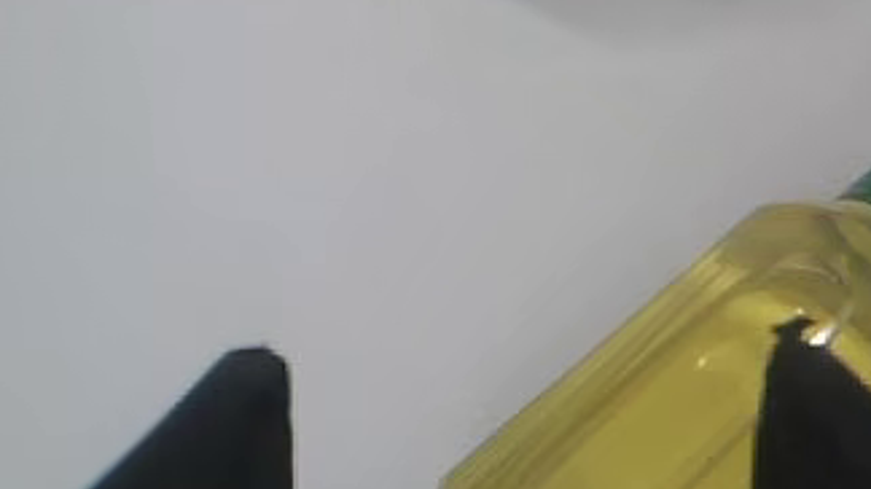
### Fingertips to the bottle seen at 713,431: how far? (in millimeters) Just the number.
219

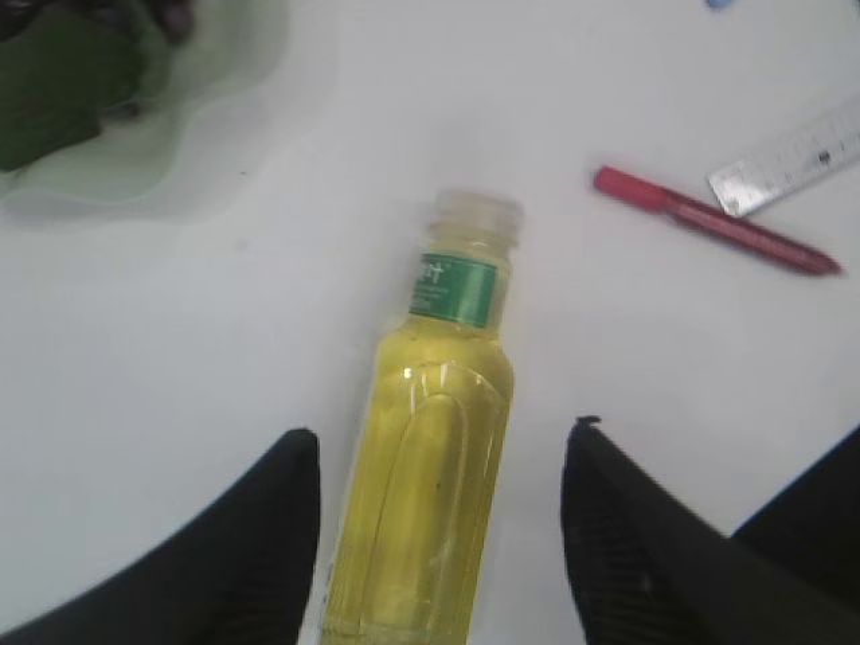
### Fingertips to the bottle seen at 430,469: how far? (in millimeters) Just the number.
151

